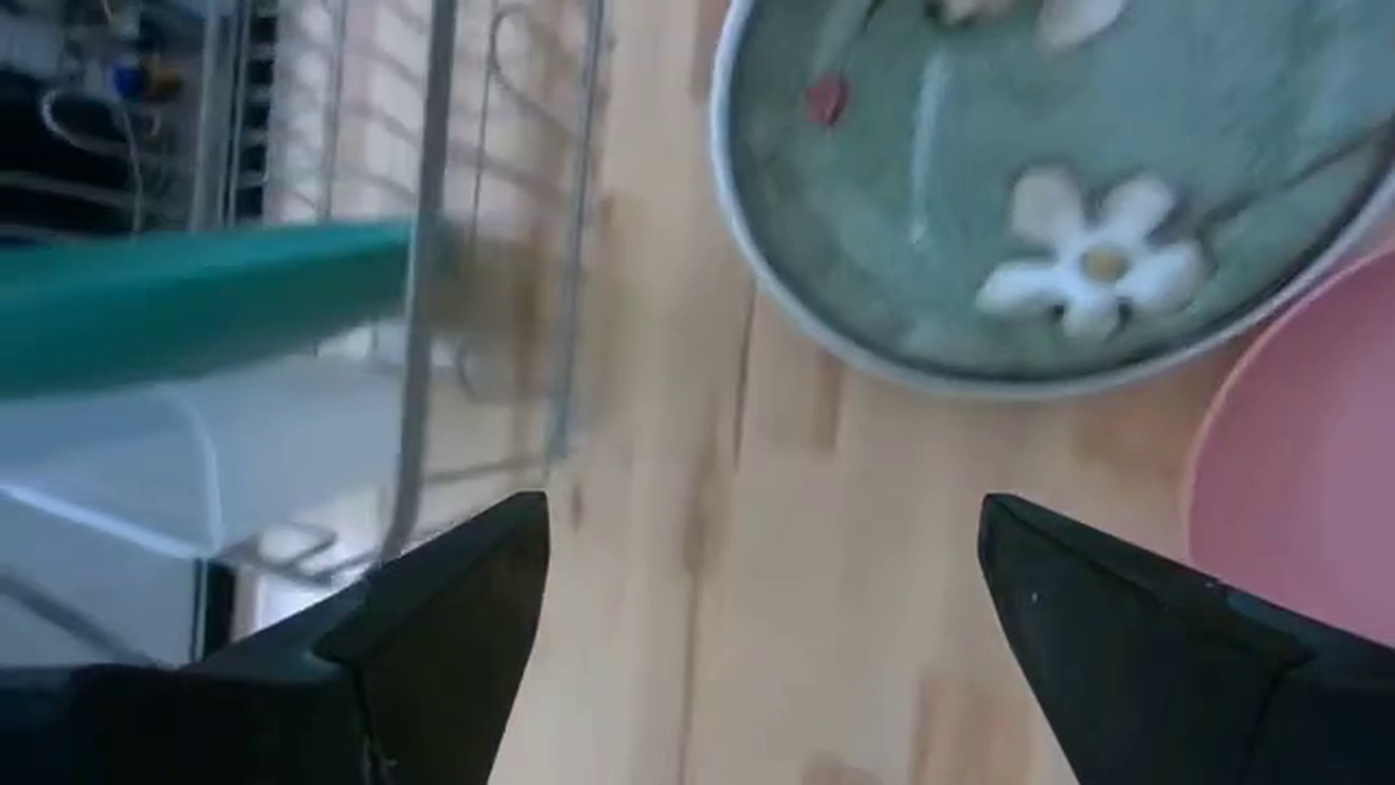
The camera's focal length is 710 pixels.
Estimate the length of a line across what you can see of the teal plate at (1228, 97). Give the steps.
Physical size ≈ 12.0 cm
Opposite edges: (1053, 55), (1053, 393)
Apparent size = 393 − 55 = 338 px
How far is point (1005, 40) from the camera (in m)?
0.253
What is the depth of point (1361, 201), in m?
0.197
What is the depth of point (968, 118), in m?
0.257
